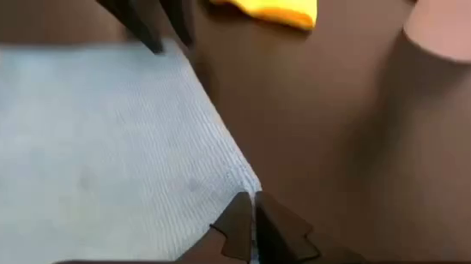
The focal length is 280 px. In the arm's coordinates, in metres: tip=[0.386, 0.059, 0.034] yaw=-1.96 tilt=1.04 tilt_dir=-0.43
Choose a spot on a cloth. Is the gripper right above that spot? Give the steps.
Cloth: pixel (99, 168)
Going straight down, the gripper lands at: (236, 246)
Gap right in the image ~ -0.079 m
Gap up in the image ~ 0.041 m
Image right, in the arm's axes = (cos(yaw), sin(yaw)) = (cos(-1.96), sin(-1.96)) = (-0.379, -0.925)
Image up, in the arm's axes = (-sin(yaw), cos(yaw)) = (0.925, -0.379)
Move = gap right * image right + gap up * image up = -0.079 * (-0.379, -0.925) + 0.041 * (0.925, -0.379) = (0.068, 0.058) m
New position = tip + move = (0.386, 0.059) + (0.068, 0.058) = (0.454, 0.117) m
Distance to move = sqrt(0.068**2 + 0.058**2) = 0.089 m
Lined up (within 0.02 m)? 0.089 >= 0.02, so no
